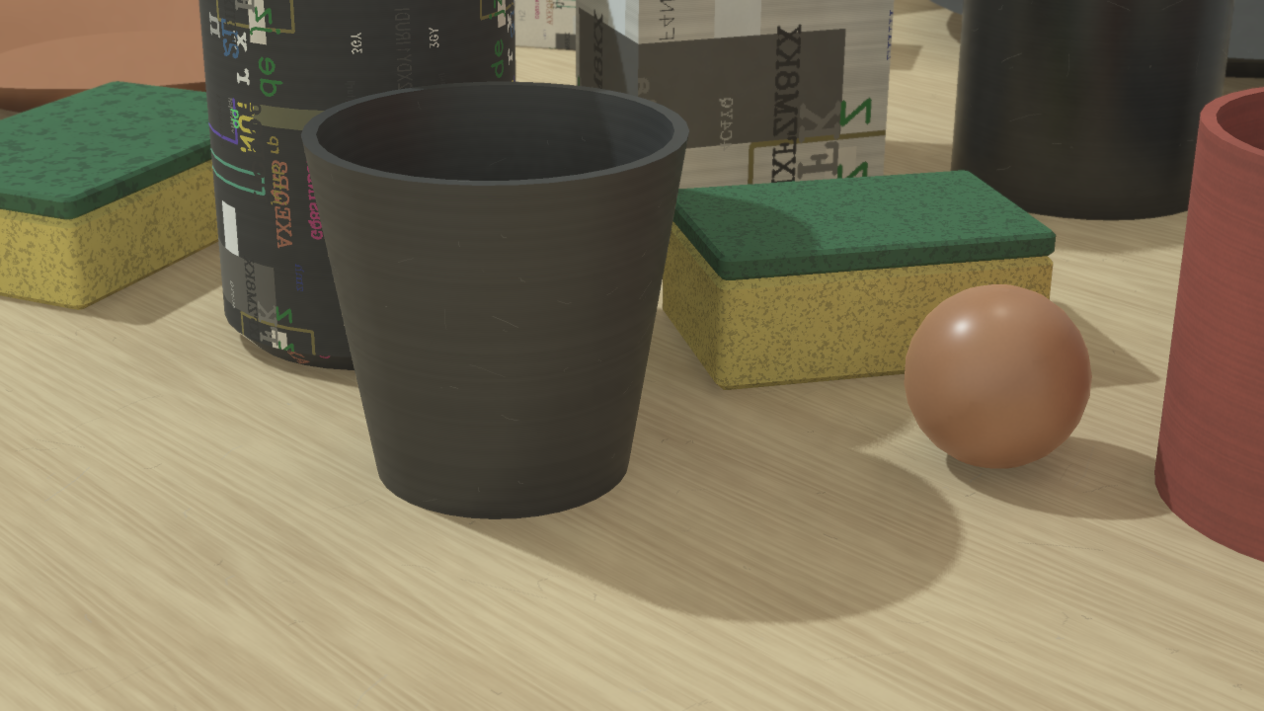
Prompt: Guess how far the spot at pixel (1173, 505) is from the lens.
Response: 38.3 cm.

Prompt: i need the depth for the sponge seen at (836, 270)
Response: 43.3 cm.

Prompt: please estimate depth for the ball seen at (997, 376)
Response: 37.9 cm.

Prompt: Give the depth of the cup seen at (498, 282) relative to the camera.
Response: 35.0 cm.

Prompt: what is distance of the spot at pixel (693, 79) to the camera
Response: 56.2 cm.

Prompt: Please tell me the depth of the spot at pixel (1055, 594) as seen from the camera.
Response: 35.1 cm.

